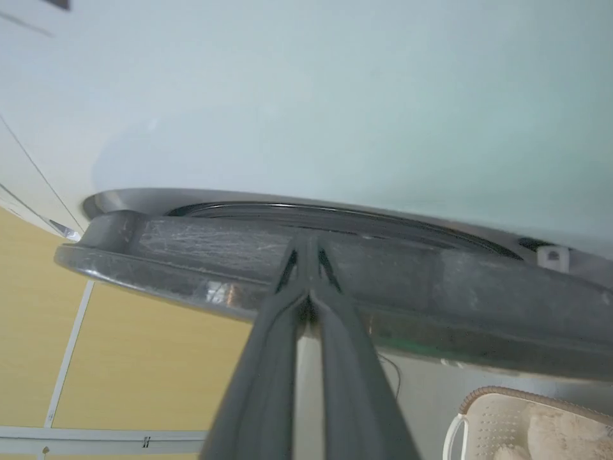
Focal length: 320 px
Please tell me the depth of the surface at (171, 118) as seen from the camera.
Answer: 92 millimeters
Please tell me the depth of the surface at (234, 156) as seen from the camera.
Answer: 106 millimeters
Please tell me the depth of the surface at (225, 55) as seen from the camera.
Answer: 66 millimeters
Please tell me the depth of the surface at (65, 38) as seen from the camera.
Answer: 69 millimeters
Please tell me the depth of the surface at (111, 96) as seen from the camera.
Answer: 87 millimeters
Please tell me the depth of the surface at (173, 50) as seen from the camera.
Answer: 67 millimeters
